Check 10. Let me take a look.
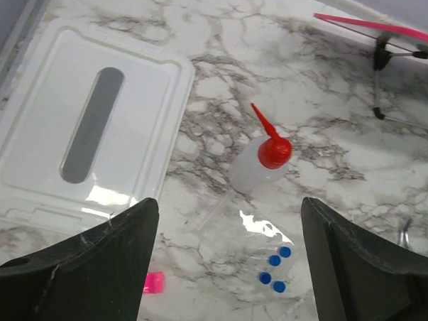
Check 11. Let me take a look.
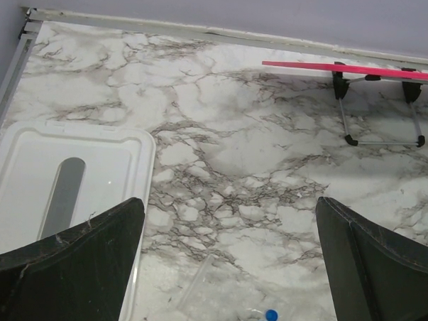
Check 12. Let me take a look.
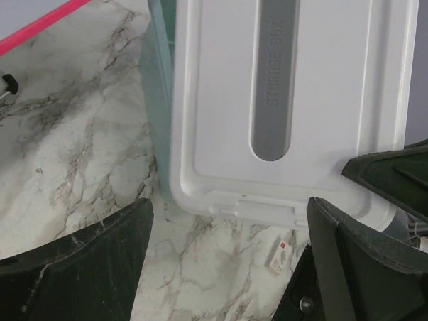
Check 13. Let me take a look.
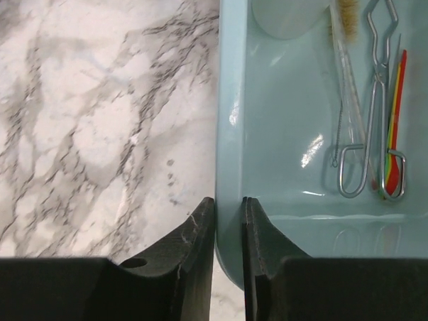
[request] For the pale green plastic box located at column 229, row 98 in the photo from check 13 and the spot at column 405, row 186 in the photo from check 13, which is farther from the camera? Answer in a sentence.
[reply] That's the spot at column 405, row 186 in the photo from check 13.
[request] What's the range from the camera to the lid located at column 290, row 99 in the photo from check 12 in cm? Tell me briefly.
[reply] Around 26.1cm.
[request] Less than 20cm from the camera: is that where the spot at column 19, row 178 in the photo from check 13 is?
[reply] No
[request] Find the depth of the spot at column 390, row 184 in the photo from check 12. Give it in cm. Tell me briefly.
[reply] Depth: 21.9cm.
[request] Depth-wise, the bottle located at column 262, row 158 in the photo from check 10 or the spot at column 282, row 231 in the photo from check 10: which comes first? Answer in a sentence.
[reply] The nearer one is the bottle located at column 262, row 158 in the photo from check 10.
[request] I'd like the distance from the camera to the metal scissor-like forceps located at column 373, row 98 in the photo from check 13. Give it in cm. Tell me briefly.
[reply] Around 28.0cm.
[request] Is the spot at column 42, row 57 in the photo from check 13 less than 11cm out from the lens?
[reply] No
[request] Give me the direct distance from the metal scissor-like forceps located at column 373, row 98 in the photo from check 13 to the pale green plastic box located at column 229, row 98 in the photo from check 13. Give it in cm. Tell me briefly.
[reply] Close to 21.5cm.
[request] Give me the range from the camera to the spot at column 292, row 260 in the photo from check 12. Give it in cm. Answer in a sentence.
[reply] Its depth is about 55.8cm.
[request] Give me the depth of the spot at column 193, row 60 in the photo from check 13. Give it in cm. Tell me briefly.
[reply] 27.9cm from the camera.
